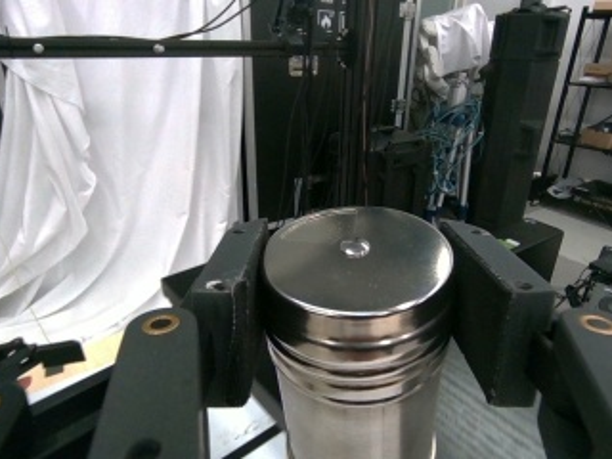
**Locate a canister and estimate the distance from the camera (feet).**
(354, 316), 0.2 ft

